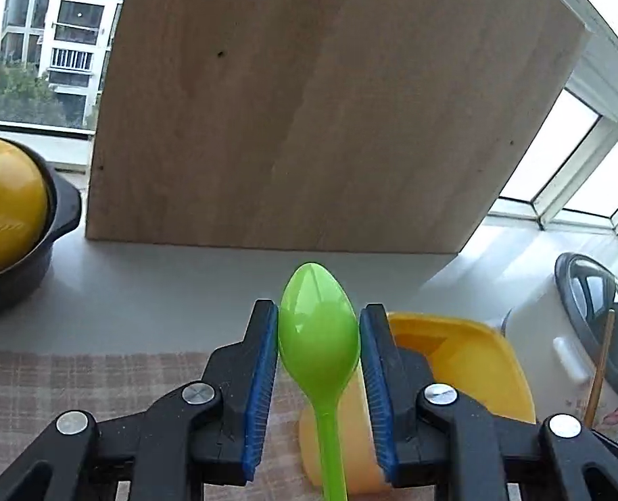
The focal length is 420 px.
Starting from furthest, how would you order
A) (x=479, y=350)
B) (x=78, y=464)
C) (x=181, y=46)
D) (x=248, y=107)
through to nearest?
(x=248, y=107) > (x=479, y=350) > (x=181, y=46) > (x=78, y=464)

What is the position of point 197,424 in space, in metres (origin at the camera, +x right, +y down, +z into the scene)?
(-0.022, 0.035, 0.076)

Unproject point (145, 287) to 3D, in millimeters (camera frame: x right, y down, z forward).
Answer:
(-154, 37, 375)

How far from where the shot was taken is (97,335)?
1.047 feet

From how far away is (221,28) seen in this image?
28.8cm

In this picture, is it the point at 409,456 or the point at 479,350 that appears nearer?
the point at 409,456

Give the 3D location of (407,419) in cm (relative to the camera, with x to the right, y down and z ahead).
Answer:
(1.9, 3.4, 7.7)

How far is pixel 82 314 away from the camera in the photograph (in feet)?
1.063

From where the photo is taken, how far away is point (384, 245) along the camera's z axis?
563 millimetres

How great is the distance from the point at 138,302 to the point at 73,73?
261mm

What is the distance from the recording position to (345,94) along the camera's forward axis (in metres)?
0.374

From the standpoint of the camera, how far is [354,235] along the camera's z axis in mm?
525

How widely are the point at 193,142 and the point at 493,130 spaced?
0.375m

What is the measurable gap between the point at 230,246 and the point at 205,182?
9.4 centimetres

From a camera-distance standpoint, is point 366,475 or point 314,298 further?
point 366,475

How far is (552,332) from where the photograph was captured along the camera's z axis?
415 mm

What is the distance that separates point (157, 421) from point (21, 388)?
0.273 m

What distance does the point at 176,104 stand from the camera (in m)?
0.319

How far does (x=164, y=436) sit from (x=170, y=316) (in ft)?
1.034

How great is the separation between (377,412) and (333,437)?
1.57 inches

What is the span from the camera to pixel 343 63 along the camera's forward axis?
350 millimetres

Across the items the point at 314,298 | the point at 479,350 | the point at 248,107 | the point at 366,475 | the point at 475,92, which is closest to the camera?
the point at 314,298

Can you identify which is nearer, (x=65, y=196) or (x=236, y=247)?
(x=65, y=196)
